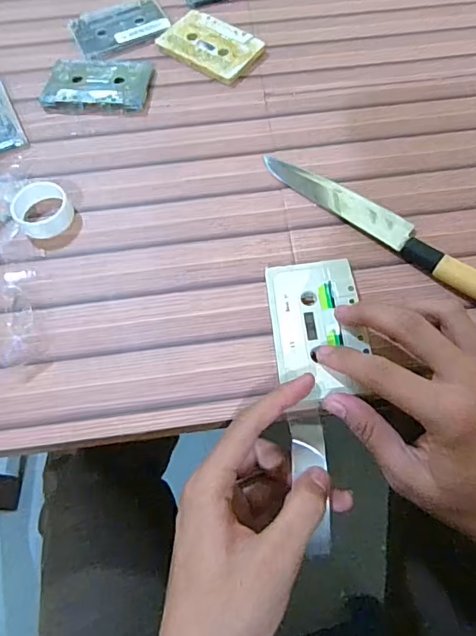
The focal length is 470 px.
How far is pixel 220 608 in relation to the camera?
9.79 inches

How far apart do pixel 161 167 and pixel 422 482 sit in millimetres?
310

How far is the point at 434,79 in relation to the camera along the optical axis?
42.5cm

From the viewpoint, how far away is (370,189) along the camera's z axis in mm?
384

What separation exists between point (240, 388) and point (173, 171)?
19.8 cm

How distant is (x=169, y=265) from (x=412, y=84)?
0.29 meters

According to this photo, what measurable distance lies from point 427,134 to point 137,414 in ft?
1.10

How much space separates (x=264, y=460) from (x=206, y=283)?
0.428ft

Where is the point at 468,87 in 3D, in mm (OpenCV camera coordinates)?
(223, -222, 419)

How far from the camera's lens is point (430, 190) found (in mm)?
378

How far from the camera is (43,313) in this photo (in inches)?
14.14

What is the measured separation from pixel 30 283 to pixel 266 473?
22.2 cm

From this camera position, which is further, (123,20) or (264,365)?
(123,20)

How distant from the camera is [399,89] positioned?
0.42m

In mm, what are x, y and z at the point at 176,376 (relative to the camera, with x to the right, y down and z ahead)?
(-42, 38, 335)

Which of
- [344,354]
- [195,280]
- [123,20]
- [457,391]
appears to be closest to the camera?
[457,391]

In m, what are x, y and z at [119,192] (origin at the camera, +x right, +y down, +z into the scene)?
(-0.102, -0.109, 0.400)

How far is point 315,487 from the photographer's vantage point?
0.27 meters

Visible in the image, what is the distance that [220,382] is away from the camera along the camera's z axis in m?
0.33

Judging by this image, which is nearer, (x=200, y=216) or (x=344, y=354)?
(x=344, y=354)

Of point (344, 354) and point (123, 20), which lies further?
point (123, 20)

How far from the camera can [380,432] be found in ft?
0.96

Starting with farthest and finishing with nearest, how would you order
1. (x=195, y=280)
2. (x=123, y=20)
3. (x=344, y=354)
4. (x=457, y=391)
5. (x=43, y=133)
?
(x=123, y=20), (x=43, y=133), (x=195, y=280), (x=344, y=354), (x=457, y=391)
